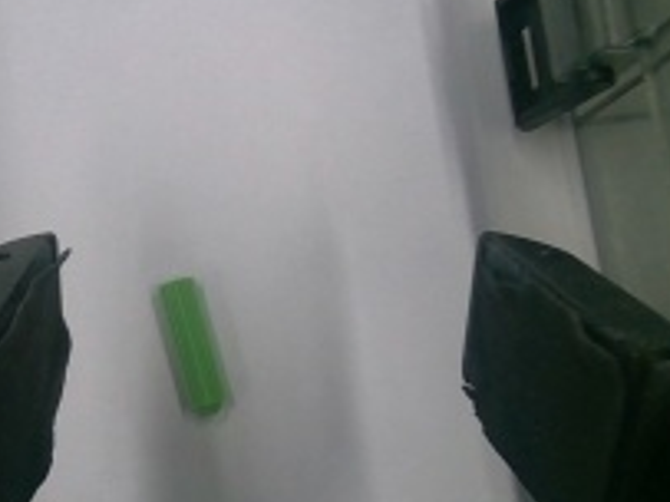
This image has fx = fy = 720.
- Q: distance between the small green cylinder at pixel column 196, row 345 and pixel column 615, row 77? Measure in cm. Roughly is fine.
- 8 cm
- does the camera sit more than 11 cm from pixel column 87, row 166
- yes
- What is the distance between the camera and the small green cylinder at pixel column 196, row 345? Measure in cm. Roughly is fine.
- 13 cm
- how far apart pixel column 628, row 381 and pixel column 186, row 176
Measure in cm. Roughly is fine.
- 9 cm
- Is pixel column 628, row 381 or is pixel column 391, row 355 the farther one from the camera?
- pixel column 391, row 355
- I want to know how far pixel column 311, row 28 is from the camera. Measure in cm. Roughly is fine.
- 15 cm
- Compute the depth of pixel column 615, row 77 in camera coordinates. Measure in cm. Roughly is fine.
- 13 cm
